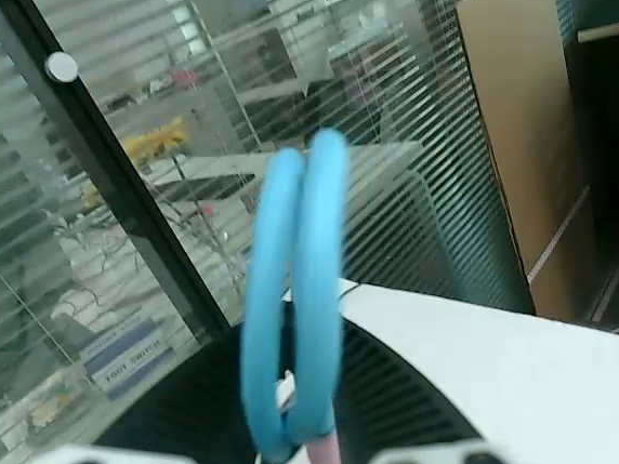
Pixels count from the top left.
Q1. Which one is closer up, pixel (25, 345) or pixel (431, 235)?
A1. Pixel (25, 345).

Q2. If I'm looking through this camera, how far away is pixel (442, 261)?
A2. 105.9 cm.

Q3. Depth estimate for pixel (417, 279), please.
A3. 101.3 cm.

